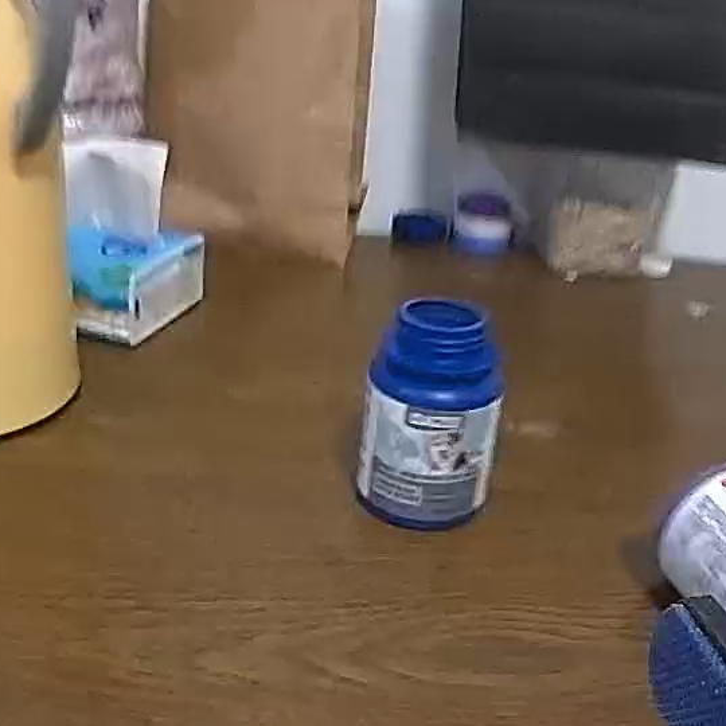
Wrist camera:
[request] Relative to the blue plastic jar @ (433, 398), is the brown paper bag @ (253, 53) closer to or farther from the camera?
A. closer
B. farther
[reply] B
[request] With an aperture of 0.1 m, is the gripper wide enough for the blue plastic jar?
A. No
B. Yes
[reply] B
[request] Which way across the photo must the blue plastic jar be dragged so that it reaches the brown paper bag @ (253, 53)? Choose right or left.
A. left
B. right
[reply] A
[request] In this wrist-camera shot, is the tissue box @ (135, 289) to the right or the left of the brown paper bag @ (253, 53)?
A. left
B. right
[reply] A
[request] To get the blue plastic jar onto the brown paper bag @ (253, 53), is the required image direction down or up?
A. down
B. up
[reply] B
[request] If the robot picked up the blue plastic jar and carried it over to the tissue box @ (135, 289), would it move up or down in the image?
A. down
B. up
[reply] B
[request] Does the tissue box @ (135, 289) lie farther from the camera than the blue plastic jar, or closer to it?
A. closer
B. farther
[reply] B
